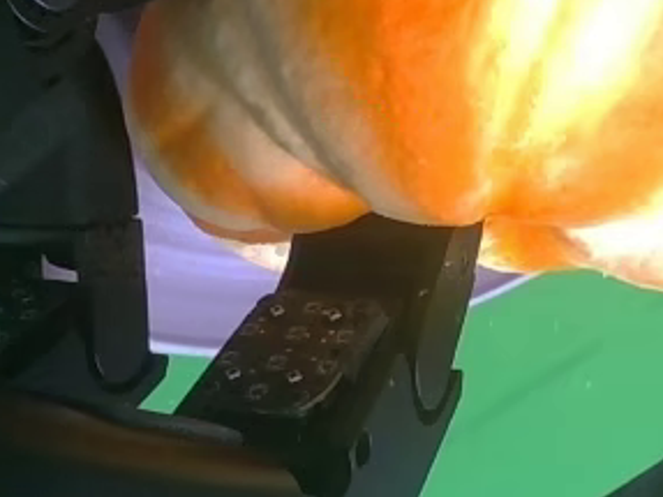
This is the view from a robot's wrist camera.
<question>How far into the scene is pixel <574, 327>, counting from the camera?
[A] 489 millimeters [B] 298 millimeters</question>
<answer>B</answer>
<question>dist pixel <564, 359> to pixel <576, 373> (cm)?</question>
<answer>1.5 centimeters</answer>
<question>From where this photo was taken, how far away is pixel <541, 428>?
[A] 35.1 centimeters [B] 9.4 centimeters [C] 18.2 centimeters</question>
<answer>A</answer>
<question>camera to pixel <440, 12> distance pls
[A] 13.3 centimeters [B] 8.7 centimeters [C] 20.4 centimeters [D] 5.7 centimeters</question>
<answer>B</answer>
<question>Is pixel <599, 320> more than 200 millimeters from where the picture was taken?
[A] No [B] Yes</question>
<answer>B</answer>
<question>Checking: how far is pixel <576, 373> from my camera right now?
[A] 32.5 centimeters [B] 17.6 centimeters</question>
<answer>A</answer>
